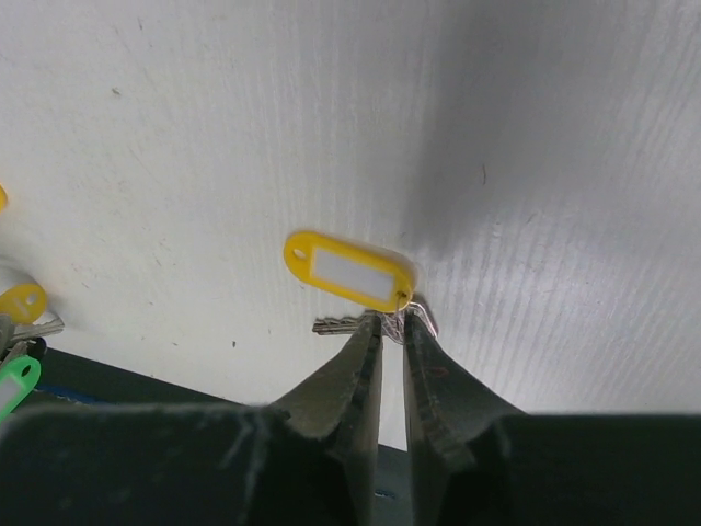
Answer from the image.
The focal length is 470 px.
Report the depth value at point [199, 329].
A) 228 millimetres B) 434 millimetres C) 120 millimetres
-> A) 228 millimetres
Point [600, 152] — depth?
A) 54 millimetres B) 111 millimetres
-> B) 111 millimetres
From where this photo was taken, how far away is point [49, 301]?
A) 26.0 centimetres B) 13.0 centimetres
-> A) 26.0 centimetres
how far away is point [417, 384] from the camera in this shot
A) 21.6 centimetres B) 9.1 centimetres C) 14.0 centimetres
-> B) 9.1 centimetres
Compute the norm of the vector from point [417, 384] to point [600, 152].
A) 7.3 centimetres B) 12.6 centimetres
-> A) 7.3 centimetres
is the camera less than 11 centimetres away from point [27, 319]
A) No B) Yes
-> A) No
